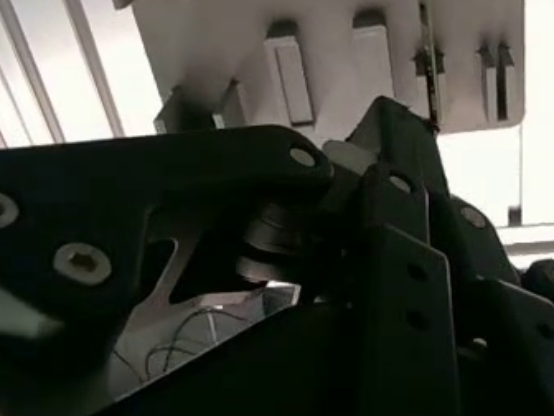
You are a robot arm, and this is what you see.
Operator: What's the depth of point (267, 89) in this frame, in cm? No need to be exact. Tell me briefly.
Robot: From where the picture was taken, point (267, 89) is about 37 centimeters away.
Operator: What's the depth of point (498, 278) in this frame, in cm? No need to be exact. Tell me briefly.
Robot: From where the picture was taken, point (498, 278) is about 11 centimeters away.
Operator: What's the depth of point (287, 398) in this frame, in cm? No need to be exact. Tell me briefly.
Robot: From where the picture was taken, point (287, 398) is about 8 centimeters away.
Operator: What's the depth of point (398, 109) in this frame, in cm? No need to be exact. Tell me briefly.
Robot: From where the picture was taken, point (398, 109) is about 16 centimeters away.
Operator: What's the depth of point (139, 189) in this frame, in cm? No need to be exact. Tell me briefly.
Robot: From where the picture was taken, point (139, 189) is about 9 centimeters away.
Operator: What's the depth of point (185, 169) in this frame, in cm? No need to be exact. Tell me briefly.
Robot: From where the picture was taken, point (185, 169) is about 10 centimeters away.
